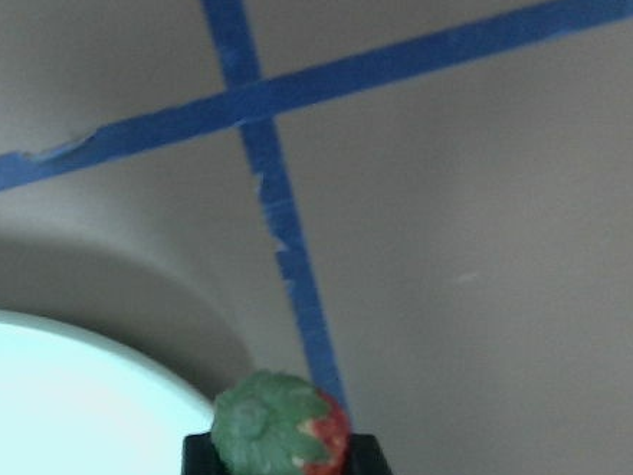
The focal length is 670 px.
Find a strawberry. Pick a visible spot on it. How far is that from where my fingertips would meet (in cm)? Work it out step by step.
Where the fingertips would meet: at (282, 472), depth ~ 15.9 cm
Strawberry: at (278, 432), depth ~ 13.4 cm
Ahead = object depth - fingertip depth = 13.4 - 15.9 = -2.5 cm
Right of the fingertips ~ -0.3 cm
Down from the fingertips ~ -1.4 cm
Distance = sqrt(ahead**2 + right**2 + down**2) = sqrt((-2.5)**2 + (-0.3)**2 + (-1.4)**2) = 2.9 cm
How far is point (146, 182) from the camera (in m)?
0.185
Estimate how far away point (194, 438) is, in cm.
15.0
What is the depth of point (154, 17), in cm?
16.1
